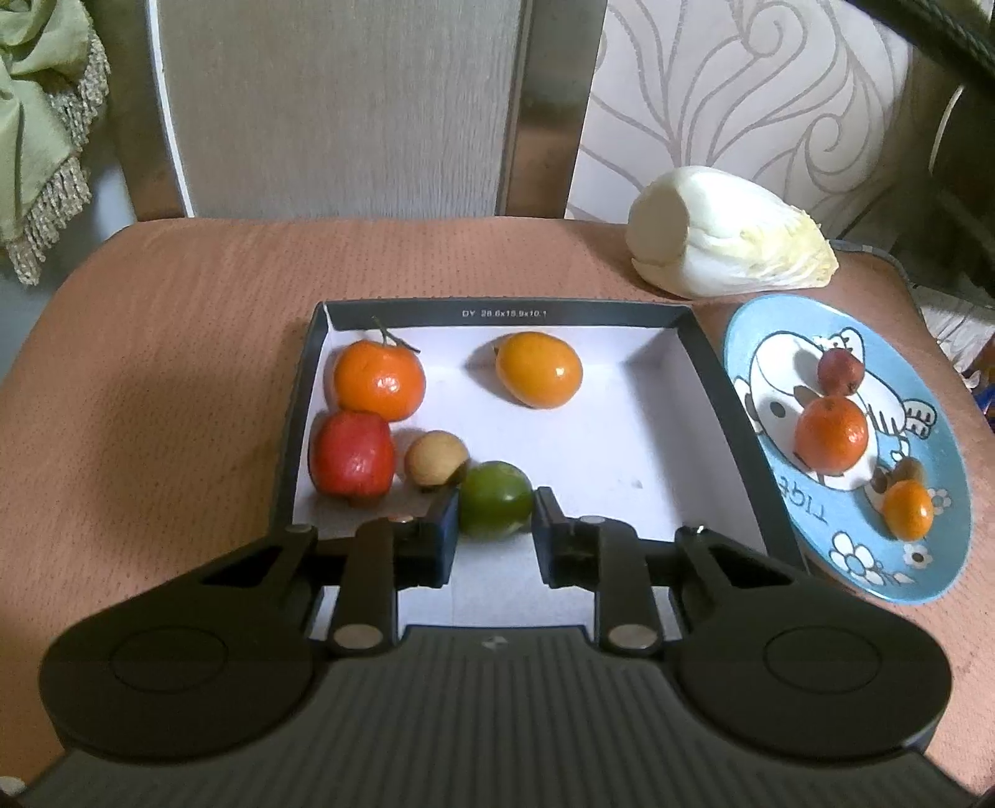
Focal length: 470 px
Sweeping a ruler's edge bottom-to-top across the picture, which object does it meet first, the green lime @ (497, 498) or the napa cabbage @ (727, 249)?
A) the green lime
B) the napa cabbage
A
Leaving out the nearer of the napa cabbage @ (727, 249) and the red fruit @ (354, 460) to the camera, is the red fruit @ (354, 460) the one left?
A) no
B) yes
A
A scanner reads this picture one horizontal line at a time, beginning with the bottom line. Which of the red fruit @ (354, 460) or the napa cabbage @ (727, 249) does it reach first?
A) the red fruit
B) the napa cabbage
A
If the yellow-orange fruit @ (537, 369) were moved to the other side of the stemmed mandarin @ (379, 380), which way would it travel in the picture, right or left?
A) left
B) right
A
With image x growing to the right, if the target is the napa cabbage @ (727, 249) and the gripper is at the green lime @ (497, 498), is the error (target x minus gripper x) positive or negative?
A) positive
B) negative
A
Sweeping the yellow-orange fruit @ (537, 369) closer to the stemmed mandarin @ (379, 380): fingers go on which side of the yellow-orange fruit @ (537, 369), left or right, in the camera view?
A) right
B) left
A
